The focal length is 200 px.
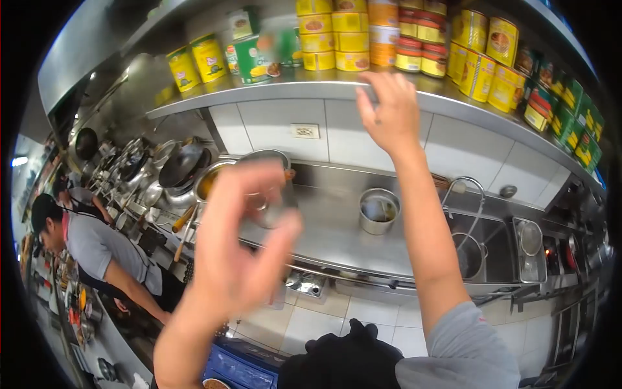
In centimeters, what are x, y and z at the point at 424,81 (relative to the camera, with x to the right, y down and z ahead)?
(29.2, -31.9, 40.7)

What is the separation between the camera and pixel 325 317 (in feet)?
4.129

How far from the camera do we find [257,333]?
4.034 feet

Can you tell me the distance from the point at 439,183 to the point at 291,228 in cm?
77.8

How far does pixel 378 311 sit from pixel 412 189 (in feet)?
4.418

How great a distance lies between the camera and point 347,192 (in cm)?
126.4

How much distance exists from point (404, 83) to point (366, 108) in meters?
0.079

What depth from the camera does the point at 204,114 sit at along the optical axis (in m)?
0.856

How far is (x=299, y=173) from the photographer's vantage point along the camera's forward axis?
1.363 m

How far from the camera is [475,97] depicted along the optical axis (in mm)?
291

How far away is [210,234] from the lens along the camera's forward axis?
0.137m

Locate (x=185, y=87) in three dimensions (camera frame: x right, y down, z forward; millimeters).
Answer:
(-518, -444, 570)

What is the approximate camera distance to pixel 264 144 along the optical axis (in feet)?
2.949

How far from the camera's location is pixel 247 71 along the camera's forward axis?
371mm

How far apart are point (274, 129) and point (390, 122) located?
2.273ft

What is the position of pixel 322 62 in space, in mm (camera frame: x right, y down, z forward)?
(16, -332, 399)
